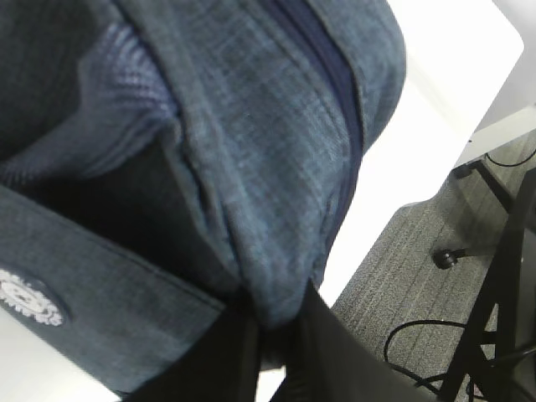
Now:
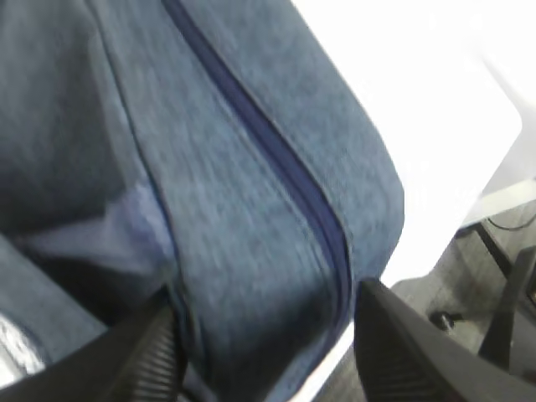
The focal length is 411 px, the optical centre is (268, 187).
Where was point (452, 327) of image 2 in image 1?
[456, 263]
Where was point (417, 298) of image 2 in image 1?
[420, 238]
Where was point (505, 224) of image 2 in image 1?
[505, 161]
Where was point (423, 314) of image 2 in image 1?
[426, 253]
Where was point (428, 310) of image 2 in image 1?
[431, 249]
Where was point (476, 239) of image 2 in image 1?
[477, 178]
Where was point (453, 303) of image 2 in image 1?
[456, 241]
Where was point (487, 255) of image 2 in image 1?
[488, 192]
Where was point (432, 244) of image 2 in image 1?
[436, 168]
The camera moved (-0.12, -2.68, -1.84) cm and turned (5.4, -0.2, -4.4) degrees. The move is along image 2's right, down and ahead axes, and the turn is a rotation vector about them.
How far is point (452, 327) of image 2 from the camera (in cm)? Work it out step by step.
Match in image 1: (456, 263)
Lens distortion: small
Without the rotation = (456, 263) rotated by (-5.4, 0.2, 4.4) degrees = (454, 319)
Parallax in y = 319 - 327 = -8 px, too small to triangulate
Depth ≈ 140.1 cm
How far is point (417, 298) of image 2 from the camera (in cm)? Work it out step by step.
Match in image 1: (420, 238)
Lens distortion: small
Without the rotation = (420, 238) rotated by (-5.4, 0.2, 4.4) degrees = (418, 290)
Parallax in y = 290 - 298 = -8 px, too small to triangulate
Depth ≈ 141.5 cm
